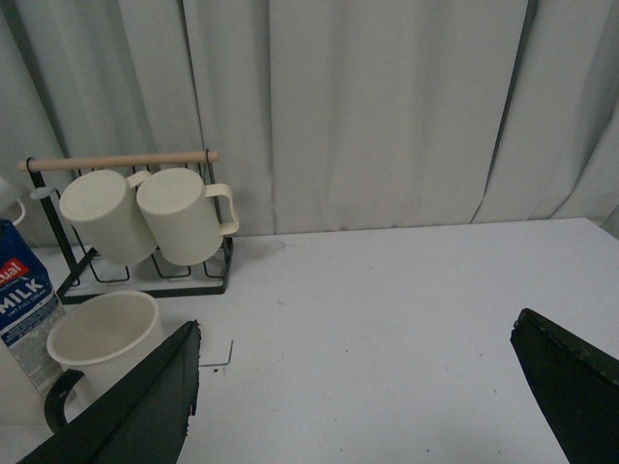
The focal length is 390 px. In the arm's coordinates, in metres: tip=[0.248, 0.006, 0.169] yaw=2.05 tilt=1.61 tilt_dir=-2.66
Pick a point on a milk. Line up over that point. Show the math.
Milk: at (24, 301)
Spot straight below the gripper: below the image
Offset right in the image ≈ -0.246 m
Offset up in the image ≈ 0.172 m
Image right, in the arm's axes = (cos(yaw), sin(yaw)) = (cos(2.05), sin(2.05)) = (-0.461, 0.887)
Image up, in the arm's axes = (-sin(yaw), cos(yaw)) = (-0.887, -0.461)
Move = offset right · image right + offset up · image up = -0.246 · (-0.461, 0.887) + 0.172 · (-0.887, -0.461) = (-0.039, -0.297) m
New position = tip + move = (0.248, 0.006) + (-0.039, -0.297) = (0.209, -0.291) m
Distance to move = √((-0.039)² + (-0.297)²) = 0.300 m
Lined up before moving (within 0.02 m)? 0.300 ≥ 0.02, so no
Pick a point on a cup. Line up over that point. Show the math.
Cup: at (102, 333)
Spot straight below the gripper: below the image
Offset right in the image ≈ -0.226 m
Offset up in the image ≈ 0.218 m
Image right, in the arm's axes = (cos(yaw), sin(yaw)) = (cos(2.05), sin(2.05)) = (-0.461, 0.887)
Image up, in the arm's axes = (-sin(yaw), cos(yaw)) = (-0.887, -0.461)
Move = offset right · image right + offset up · image up = -0.226 · (-0.461, 0.887) + 0.218 · (-0.887, -0.461) = (-0.089, -0.301) m
New position = tip + move = (0.248, 0.006) + (-0.089, -0.301) = (0.159, -0.295) m
Distance to move = √((-0.089)² + (-0.301)²) = 0.314 m
Lined up before moving (within 0.02 m)? 0.314 ≥ 0.02, so no
